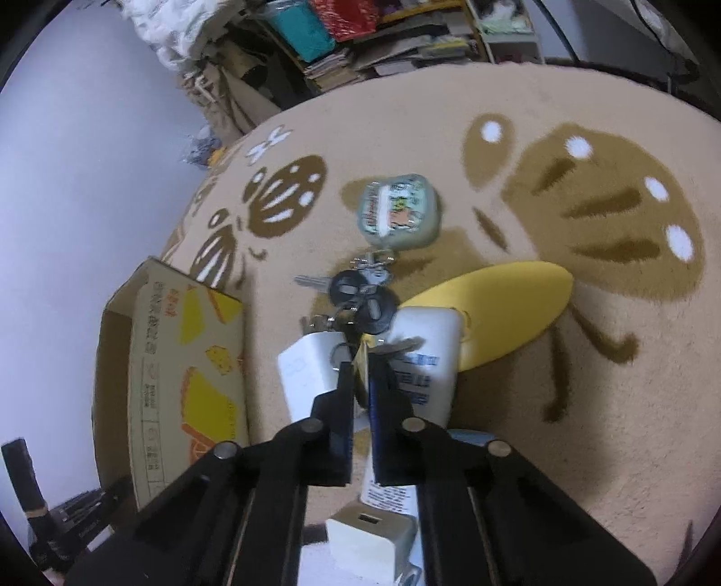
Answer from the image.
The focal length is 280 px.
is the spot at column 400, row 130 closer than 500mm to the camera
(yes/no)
yes
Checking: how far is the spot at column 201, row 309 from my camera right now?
207mm
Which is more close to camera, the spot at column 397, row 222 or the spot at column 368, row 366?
the spot at column 368, row 366
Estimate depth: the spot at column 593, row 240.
123mm
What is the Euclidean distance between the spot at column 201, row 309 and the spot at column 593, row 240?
293mm
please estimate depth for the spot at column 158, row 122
847mm
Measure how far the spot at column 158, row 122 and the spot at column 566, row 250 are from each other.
1512mm
